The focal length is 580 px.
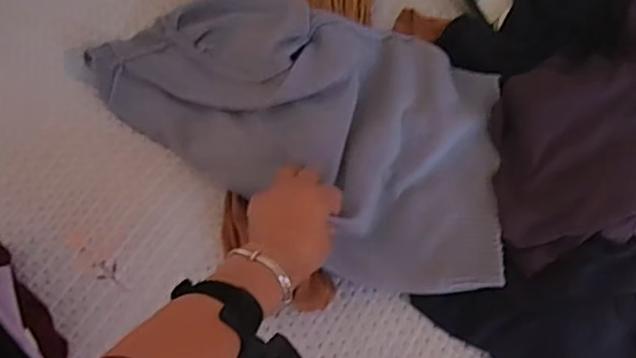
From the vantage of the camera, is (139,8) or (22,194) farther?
(139,8)

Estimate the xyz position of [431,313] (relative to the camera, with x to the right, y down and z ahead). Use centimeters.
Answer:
(11.4, 13.5, 57.8)

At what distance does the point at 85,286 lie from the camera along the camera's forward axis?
1.997ft

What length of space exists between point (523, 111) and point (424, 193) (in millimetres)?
134

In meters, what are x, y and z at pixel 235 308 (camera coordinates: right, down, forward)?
(-0.057, 0.090, 0.407)

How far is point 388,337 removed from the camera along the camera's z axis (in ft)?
1.854

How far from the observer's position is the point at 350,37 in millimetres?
673

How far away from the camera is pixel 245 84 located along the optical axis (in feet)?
2.180

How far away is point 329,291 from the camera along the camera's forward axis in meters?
0.588

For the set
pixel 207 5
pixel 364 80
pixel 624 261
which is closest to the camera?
pixel 624 261

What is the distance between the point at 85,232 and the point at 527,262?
457 millimetres

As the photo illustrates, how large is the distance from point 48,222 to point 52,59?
0.234 metres

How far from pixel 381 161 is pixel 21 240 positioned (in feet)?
1.281

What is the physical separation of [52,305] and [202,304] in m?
0.280

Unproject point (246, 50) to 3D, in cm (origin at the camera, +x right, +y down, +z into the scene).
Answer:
(-8.2, -14.8, 67.9)

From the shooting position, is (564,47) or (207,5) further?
(207,5)

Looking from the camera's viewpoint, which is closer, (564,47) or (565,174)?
(565,174)

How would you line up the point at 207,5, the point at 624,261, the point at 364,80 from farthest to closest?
the point at 207,5 > the point at 364,80 > the point at 624,261

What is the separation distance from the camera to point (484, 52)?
2.249 ft

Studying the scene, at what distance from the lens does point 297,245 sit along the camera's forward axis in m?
0.498

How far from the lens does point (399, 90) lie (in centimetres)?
65.1

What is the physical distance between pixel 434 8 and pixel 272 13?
0.223 m

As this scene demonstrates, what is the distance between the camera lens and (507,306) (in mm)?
551
